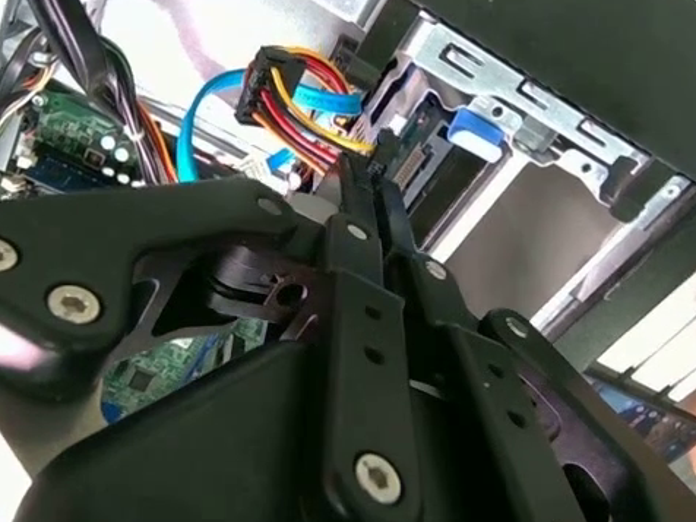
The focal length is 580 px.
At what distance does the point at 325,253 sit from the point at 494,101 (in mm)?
89

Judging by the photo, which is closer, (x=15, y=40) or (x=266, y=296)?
(x=266, y=296)

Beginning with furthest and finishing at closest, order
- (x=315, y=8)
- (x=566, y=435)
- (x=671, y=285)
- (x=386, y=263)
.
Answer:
(x=315, y=8)
(x=671, y=285)
(x=386, y=263)
(x=566, y=435)

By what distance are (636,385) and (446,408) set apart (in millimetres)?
436

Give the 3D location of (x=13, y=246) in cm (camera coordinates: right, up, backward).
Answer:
(-4.2, 0.2, -7.1)

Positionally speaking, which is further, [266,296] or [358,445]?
[266,296]

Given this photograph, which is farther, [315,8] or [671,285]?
[315,8]

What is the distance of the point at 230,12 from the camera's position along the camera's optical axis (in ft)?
0.997

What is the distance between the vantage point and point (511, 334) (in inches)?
4.69

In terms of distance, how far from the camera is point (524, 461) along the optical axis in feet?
0.258

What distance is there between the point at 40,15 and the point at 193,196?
144 millimetres

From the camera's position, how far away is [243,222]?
0.336ft

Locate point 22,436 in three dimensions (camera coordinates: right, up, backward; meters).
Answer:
(-0.037, -0.020, -0.064)

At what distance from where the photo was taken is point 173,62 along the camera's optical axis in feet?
1.042

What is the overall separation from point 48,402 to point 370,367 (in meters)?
0.041

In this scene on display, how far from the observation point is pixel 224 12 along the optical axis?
304 millimetres

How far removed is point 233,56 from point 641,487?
0.957ft

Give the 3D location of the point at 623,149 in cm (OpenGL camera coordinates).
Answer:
(8.1, 3.3, -17.2)

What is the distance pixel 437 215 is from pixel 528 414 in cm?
11.8

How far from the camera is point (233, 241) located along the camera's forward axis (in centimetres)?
10.2

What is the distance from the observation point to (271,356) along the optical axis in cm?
8.6

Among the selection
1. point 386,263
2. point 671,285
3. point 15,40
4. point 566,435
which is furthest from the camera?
point 15,40

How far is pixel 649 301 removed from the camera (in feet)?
0.644
